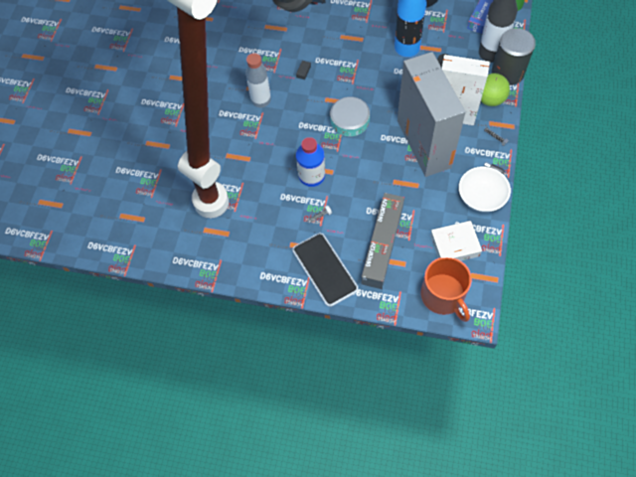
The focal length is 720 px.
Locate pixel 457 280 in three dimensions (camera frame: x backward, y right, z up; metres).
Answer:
(-1.412, 0.273, -0.083)

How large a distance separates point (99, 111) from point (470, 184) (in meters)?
0.835

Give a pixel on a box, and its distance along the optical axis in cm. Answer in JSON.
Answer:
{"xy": [466, 82], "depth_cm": 145.1}

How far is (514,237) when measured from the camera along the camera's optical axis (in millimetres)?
2343

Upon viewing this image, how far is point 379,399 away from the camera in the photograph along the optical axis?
2132 millimetres

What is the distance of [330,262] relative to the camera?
1435 millimetres

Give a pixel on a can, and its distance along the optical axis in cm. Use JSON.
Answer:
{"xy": [514, 55], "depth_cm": 151.9}

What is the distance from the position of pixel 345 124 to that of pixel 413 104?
174mm

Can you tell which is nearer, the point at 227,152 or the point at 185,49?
the point at 185,49

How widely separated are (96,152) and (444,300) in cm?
81.7

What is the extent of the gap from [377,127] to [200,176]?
436 mm

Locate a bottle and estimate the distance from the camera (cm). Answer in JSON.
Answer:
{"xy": [257, 81], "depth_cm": 153.1}

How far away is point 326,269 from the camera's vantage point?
1.429m

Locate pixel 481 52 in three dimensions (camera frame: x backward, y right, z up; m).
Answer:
(-1.637, 0.370, 0.422)

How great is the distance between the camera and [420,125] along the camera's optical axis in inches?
56.39

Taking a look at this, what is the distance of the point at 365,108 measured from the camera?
1.559 metres

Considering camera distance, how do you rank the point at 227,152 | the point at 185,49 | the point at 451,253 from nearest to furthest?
1. the point at 185,49
2. the point at 451,253
3. the point at 227,152

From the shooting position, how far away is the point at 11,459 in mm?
2095

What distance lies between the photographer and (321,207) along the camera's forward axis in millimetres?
1499

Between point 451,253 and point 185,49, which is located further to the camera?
point 451,253
